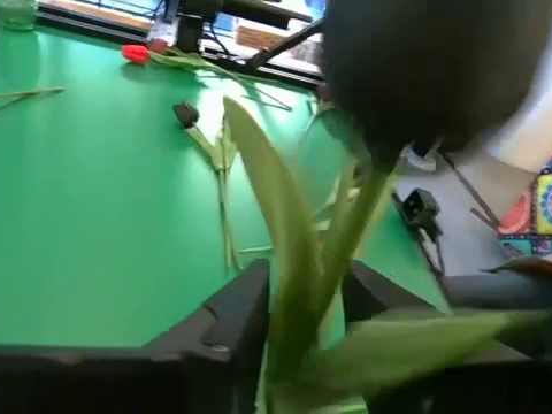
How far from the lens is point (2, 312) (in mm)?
305

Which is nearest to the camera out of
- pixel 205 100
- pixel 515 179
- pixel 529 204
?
pixel 205 100

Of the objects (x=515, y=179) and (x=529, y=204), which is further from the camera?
(x=515, y=179)

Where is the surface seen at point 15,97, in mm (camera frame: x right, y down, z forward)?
(-375, -158, 519)

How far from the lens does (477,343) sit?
6.1cm

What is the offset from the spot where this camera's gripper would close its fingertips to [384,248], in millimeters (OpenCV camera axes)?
(148, 40, 424)

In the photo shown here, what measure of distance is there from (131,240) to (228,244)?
0.359ft

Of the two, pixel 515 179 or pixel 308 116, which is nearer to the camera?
pixel 308 116

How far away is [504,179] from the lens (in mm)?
2994

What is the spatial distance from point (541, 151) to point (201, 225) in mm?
3495

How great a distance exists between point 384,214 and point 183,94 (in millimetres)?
412

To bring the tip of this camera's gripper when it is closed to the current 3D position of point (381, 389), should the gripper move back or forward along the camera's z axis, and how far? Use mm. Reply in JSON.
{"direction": "back", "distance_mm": 34}

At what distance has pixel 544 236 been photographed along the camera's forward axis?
1938 mm

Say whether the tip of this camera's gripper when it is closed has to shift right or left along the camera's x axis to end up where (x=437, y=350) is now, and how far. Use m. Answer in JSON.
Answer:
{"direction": "right", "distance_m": 0.019}

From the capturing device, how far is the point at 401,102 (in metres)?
0.074

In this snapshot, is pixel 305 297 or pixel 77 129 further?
pixel 77 129

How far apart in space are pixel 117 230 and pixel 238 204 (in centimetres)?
16.0

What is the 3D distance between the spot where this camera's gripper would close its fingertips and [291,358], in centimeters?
2.3

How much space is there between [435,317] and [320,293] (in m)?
0.037

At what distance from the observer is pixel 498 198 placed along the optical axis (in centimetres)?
271.8

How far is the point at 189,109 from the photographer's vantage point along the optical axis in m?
0.588

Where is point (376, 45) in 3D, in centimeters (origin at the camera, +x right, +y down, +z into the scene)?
(1.9, -3.1, 7.3)

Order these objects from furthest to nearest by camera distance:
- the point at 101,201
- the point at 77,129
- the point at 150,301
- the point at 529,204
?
the point at 529,204, the point at 77,129, the point at 101,201, the point at 150,301

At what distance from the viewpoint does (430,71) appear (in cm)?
7.0

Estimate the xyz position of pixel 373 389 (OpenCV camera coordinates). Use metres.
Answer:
(0.021, 0.039, 0.079)

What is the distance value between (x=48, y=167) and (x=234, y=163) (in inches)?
9.71

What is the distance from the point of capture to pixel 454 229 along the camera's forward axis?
2.228 meters
